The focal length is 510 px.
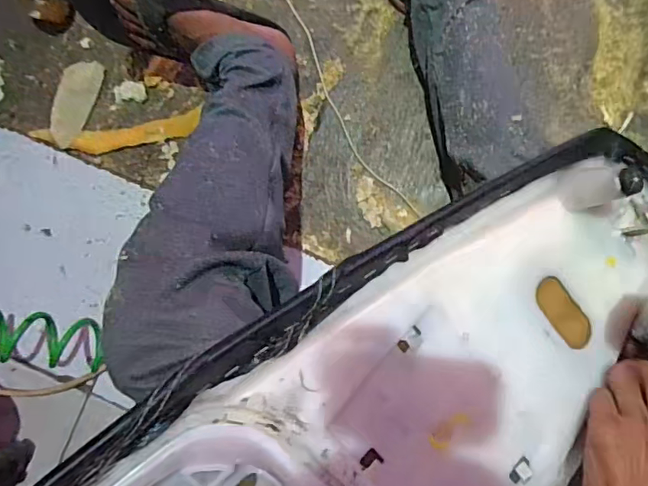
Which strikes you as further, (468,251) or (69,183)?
(69,183)

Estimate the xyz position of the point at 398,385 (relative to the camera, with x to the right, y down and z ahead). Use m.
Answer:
(0.052, 0.098, 0.349)

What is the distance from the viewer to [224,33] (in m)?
0.59

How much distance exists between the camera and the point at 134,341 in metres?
0.36

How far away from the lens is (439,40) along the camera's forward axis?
23.45 inches

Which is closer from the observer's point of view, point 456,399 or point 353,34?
point 456,399

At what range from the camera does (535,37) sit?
66.0cm

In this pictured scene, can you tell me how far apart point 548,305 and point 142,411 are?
0.29m

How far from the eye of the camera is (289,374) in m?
0.33

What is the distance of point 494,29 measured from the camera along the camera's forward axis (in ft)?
1.90

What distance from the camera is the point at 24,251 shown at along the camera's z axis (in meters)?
0.73

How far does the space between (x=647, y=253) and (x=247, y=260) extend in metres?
0.34

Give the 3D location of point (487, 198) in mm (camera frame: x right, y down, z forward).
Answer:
(127, -34, 385)

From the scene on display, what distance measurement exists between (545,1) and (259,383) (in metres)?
0.63

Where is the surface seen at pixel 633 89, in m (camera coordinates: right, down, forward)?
(0.406, -0.202, 0.636)

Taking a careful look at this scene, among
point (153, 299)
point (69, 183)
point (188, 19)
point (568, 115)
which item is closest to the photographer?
point (153, 299)

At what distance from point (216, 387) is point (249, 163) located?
24.8cm

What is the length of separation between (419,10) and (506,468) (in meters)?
0.51

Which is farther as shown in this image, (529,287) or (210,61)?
(210,61)

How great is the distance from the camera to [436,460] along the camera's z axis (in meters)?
0.35

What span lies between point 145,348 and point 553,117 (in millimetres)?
572

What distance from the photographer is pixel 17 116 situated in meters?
0.77

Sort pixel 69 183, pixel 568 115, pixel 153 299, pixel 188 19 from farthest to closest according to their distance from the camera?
1. pixel 69 183
2. pixel 568 115
3. pixel 188 19
4. pixel 153 299
